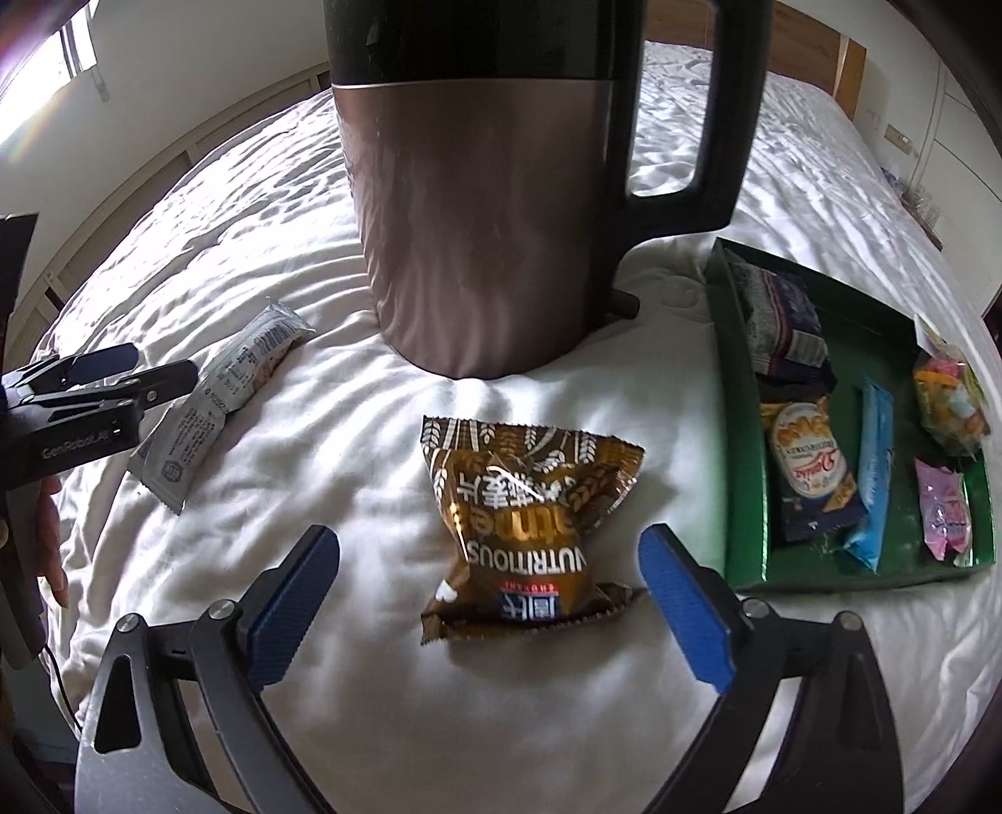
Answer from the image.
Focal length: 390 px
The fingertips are 2.7 centimeters off the bed.
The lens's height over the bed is 15.7 centimeters.
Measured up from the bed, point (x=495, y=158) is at 10.3 centimeters.
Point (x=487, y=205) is 8.1 centimeters above the bed.
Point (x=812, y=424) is 1.8 centimeters above the bed.
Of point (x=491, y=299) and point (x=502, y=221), point (x=491, y=299) is lower.
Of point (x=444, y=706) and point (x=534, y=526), point (x=444, y=706) is lower.
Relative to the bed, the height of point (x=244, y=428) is 0.0 centimeters.
